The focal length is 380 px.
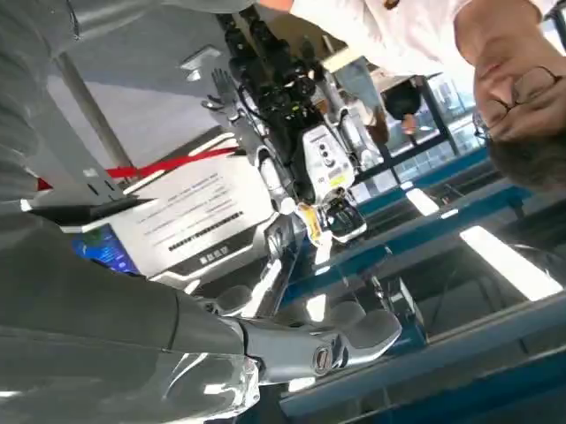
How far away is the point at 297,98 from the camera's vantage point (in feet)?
6.70

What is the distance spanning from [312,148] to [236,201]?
613.1 centimetres

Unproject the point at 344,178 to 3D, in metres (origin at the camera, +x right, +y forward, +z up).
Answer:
(0.326, 2.018, 0.175)

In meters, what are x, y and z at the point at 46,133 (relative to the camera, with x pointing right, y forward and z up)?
(-0.775, 1.275, 0.257)

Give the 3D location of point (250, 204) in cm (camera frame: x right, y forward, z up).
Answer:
(-66.3, 800.5, 15.4)

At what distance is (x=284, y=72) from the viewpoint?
2.05m

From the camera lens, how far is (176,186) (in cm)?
807.6

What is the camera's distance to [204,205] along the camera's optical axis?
8.11 m

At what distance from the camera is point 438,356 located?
2212 mm

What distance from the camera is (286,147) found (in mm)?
2038

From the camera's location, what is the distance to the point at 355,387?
2.35 metres

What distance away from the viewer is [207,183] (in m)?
7.99

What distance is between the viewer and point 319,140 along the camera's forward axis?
2.00m
